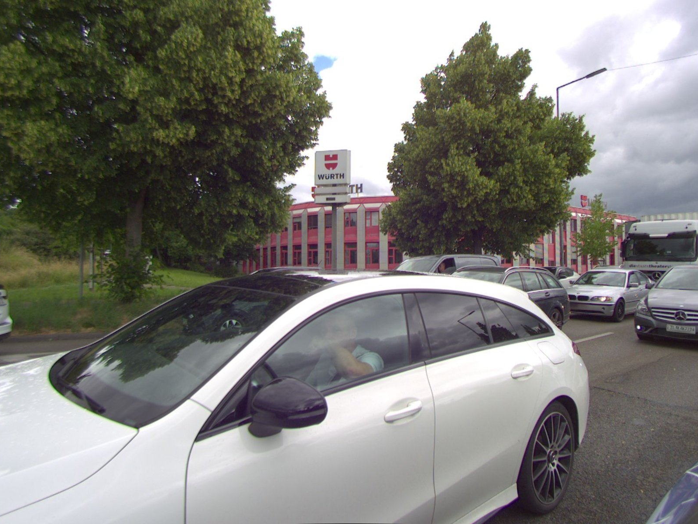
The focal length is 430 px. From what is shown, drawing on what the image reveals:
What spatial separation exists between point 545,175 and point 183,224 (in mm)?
13310

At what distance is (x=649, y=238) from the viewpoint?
18.3 m

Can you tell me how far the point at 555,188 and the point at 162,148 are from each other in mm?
15418

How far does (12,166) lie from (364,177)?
33584mm

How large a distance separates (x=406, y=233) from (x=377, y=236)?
20277 mm

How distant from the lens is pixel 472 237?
21428mm

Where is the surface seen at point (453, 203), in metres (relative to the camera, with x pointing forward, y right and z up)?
(17.47, 4.25, 2.28)

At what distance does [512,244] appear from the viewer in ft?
66.3

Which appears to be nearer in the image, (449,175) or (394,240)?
(449,175)

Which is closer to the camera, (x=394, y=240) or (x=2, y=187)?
(x=2, y=187)

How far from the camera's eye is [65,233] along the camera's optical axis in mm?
11151

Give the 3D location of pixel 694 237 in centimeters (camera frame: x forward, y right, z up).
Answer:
(1673, 1344, 92)

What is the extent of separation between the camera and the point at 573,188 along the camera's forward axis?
2134cm

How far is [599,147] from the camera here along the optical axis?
18187 mm

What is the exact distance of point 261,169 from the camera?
1130 centimetres

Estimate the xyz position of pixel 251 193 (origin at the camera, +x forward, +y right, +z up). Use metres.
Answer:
(12.02, -2.71, 1.82)

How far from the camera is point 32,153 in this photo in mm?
8613

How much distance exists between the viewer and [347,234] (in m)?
41.0

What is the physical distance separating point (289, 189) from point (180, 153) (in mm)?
4195

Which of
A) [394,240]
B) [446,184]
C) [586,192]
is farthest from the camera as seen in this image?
[586,192]

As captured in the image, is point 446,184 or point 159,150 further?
point 446,184

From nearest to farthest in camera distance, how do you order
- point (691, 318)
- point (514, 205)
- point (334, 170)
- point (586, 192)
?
point (691, 318), point (514, 205), point (334, 170), point (586, 192)

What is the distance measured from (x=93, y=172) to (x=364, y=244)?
30.9m
